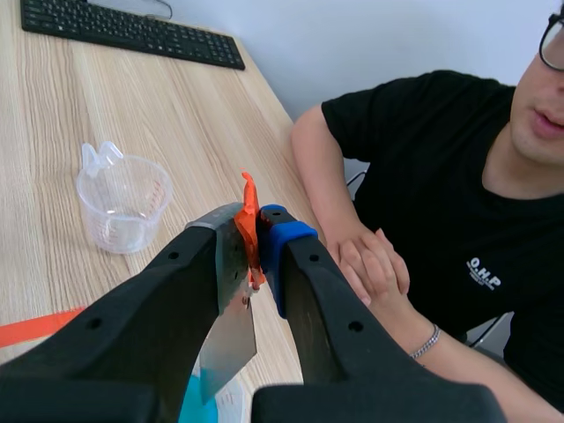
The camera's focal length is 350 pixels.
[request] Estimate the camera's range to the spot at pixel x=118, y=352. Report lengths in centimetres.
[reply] about 6.1 centimetres
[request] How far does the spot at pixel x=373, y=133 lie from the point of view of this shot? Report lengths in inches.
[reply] about 23.9 inches
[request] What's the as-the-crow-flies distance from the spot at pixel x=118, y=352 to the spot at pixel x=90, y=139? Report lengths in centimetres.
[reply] about 51.0 centimetres
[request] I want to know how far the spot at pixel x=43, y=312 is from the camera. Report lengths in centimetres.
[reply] about 33.4 centimetres
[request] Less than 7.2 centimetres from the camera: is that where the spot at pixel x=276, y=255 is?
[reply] no
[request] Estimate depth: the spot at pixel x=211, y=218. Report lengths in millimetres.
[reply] about 113 millimetres
